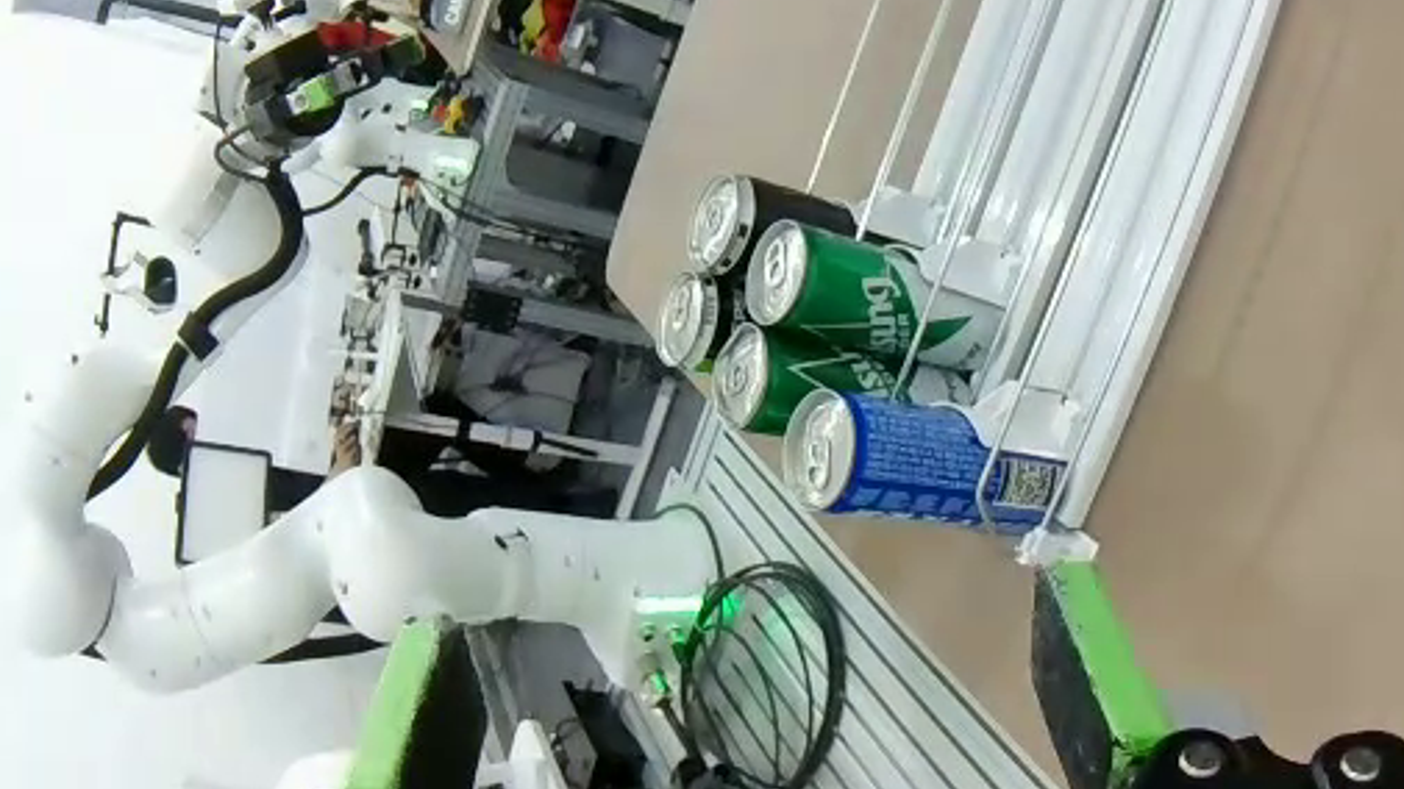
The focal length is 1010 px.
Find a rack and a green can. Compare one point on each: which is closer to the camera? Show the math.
Rack: pixel (1055, 201), depth ~ 52.4 cm
Green can: pixel (763, 373), depth ~ 47.2 cm
Comparison: 47.2 < 52.4
Closer to the camera: green can
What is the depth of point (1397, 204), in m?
0.366
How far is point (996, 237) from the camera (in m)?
0.556
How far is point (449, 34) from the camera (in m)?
2.296
